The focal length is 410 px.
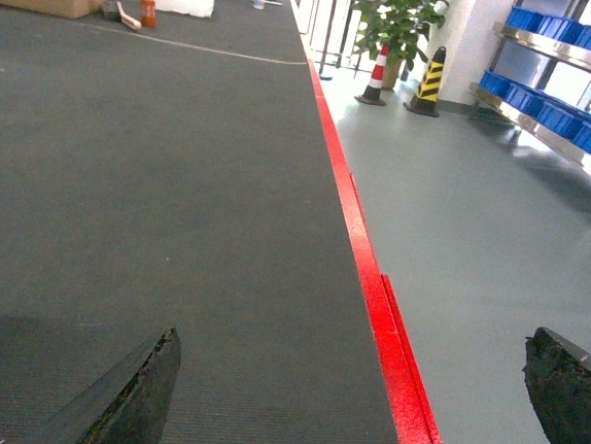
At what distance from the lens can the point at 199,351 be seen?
35.7 centimetres

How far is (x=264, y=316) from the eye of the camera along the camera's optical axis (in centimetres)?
40.6

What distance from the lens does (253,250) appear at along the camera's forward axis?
494 mm

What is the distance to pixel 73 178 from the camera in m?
0.559

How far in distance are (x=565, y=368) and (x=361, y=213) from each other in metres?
0.549

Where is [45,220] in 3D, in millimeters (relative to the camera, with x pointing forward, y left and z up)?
(473, 285, 1)

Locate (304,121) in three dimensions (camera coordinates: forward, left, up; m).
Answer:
(0.919, -0.020, 0.224)

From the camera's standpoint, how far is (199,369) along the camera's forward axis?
0.343 m

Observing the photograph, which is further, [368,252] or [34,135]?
[34,135]

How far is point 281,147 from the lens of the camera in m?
0.778

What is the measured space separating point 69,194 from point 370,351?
41.5cm

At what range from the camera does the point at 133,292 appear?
40.4 cm

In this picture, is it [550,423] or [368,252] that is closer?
[550,423]

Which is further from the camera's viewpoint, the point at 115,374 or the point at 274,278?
the point at 274,278

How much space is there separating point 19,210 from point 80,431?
503mm

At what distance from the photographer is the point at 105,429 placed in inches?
2.87

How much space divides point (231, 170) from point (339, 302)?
1.040 ft

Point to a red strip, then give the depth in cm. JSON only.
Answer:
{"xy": [377, 313], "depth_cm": 44.6}
